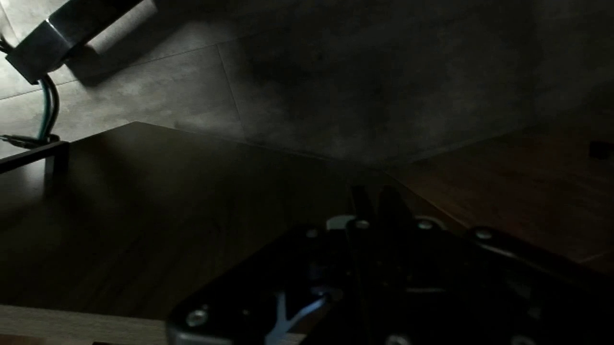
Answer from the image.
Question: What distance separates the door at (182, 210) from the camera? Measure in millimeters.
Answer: 382 millimeters

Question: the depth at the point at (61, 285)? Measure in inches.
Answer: 9.0 inches

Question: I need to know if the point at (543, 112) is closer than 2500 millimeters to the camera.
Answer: Yep

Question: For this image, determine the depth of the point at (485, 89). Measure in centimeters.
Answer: 104.8 centimeters

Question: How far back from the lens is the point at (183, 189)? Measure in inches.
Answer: 17.7 inches

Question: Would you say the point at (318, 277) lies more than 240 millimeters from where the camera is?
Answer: Nope

